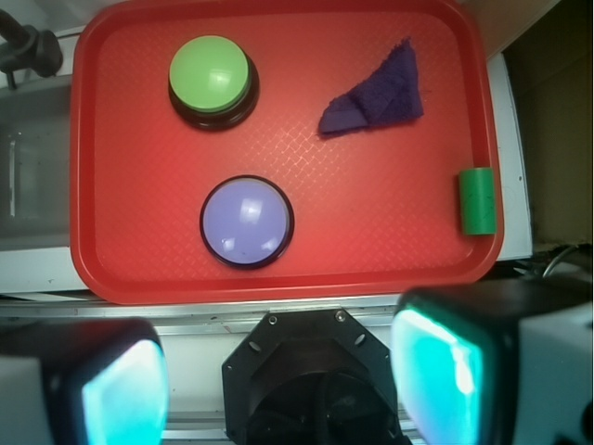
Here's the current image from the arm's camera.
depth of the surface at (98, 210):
11.5 inches
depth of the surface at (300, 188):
11.5 inches
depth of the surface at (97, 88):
11.8 inches
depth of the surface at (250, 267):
11.1 inches
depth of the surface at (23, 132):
12.1 inches
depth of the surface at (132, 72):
11.8 inches
